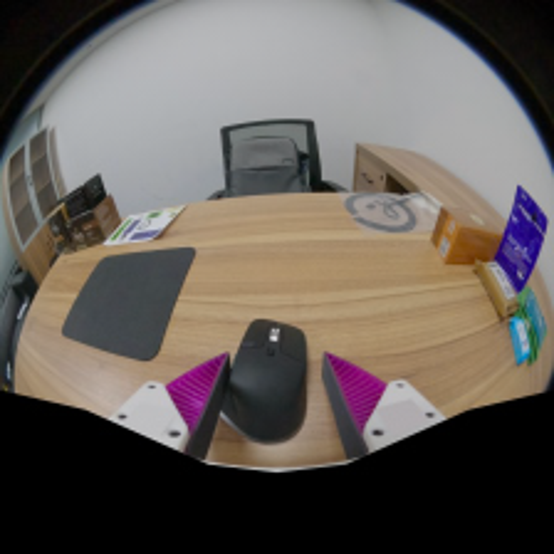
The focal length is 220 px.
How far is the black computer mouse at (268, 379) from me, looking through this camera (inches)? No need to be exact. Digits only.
6
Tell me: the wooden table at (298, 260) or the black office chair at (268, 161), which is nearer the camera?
wooden table
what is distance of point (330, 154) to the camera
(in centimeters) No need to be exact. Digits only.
138
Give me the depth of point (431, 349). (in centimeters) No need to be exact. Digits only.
19
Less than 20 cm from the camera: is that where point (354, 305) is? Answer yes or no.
no
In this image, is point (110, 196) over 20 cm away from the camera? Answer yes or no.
yes
